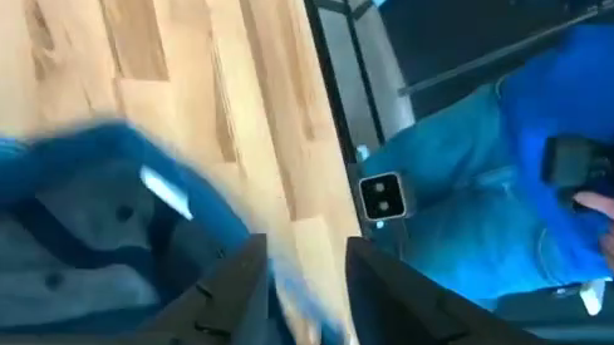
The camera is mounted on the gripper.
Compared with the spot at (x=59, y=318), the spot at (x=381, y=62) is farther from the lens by 89.6 inches.
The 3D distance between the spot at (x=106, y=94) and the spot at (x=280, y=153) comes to 6.0 inches.
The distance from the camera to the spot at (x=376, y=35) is 98.8 inches.
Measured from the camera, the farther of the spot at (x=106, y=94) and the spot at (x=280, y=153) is the spot at (x=280, y=153).
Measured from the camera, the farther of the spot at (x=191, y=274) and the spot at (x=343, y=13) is the spot at (x=343, y=13).
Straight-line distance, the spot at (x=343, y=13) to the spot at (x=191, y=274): 89.8 inches.
